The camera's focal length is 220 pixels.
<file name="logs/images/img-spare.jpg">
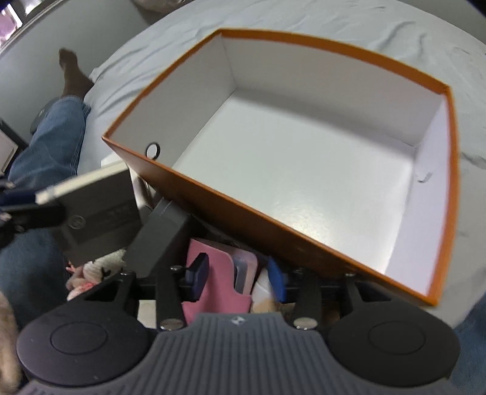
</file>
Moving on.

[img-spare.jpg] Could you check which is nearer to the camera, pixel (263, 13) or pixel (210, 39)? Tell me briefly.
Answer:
The nearer one is pixel (210, 39).
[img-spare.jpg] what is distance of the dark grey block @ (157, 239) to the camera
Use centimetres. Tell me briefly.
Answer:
Maybe 17.7 centimeters.
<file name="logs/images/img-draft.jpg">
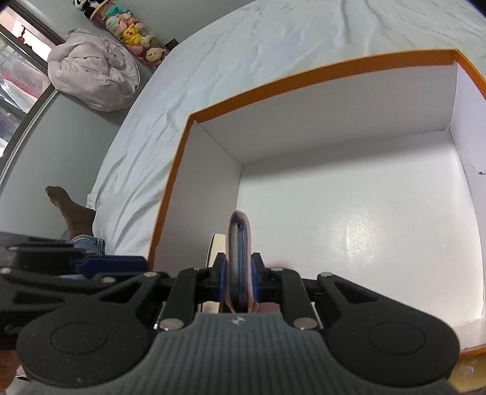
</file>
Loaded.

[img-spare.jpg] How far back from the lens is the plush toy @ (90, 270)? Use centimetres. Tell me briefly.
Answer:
Looks like 20.2 centimeters.
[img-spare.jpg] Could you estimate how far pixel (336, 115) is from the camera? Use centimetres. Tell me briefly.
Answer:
About 26.6 centimeters.
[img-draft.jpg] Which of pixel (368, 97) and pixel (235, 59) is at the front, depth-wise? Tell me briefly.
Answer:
Pixel (368, 97) is nearer.
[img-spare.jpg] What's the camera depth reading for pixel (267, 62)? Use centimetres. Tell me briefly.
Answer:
The camera is 25.2 centimeters from pixel (267, 62).
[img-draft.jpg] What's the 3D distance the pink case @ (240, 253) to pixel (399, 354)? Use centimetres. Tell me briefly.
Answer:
They're about 9.6 centimeters apart.
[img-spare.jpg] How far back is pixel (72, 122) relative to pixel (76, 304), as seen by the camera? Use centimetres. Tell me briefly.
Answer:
It's 31.9 centimeters farther away.
